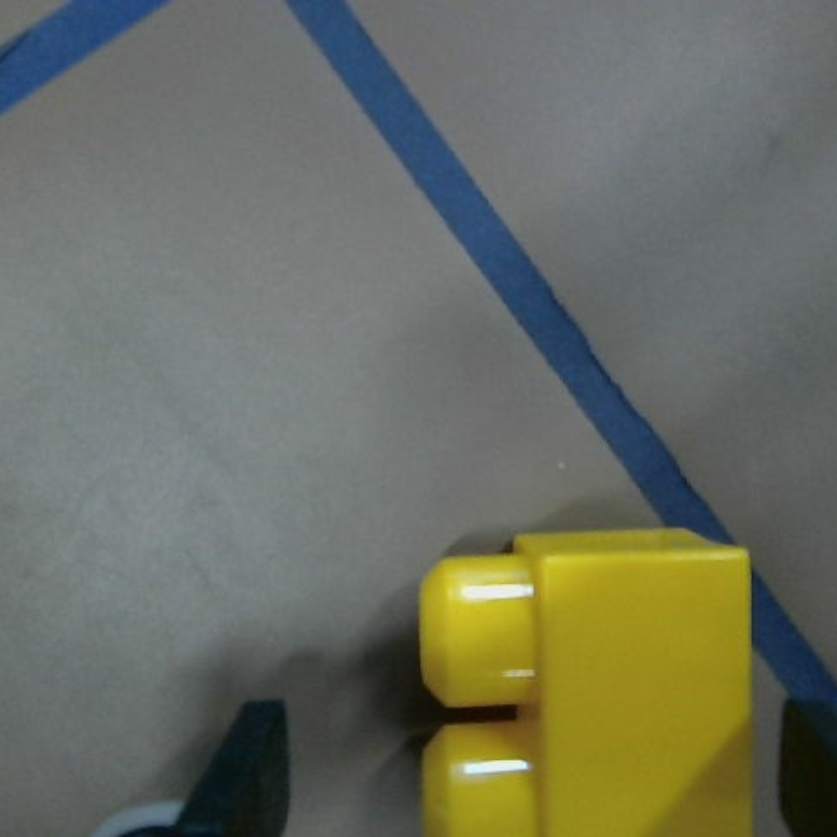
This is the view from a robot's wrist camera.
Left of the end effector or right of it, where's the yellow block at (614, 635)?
right
